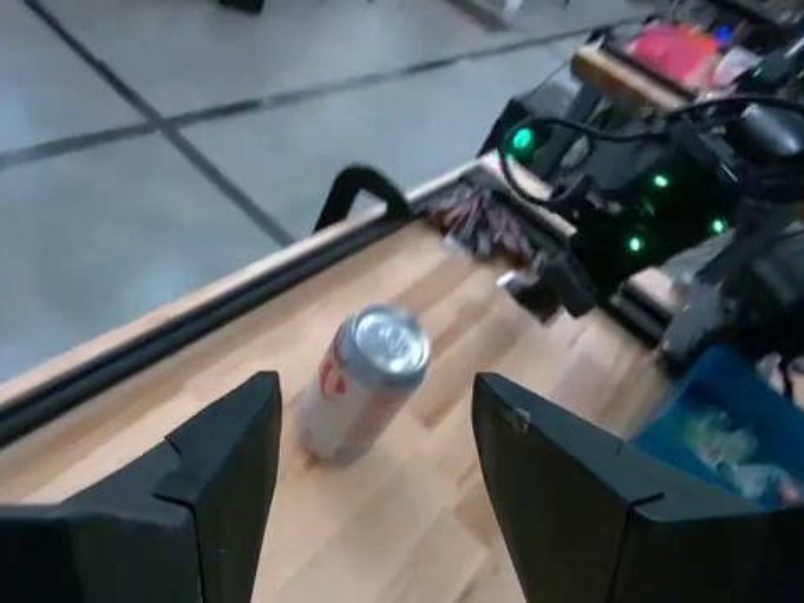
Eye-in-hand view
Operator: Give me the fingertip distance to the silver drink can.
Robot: About 229 mm
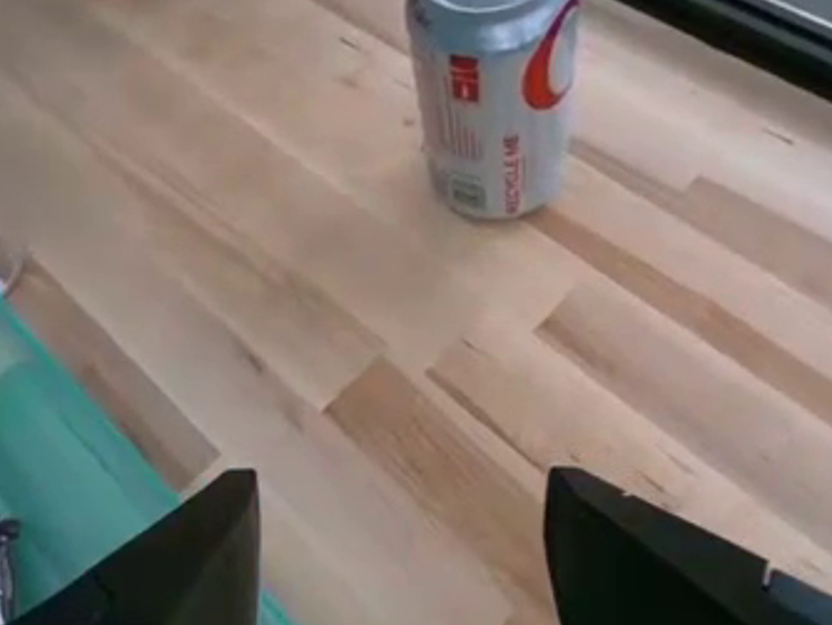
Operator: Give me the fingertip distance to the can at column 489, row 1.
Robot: About 234 mm
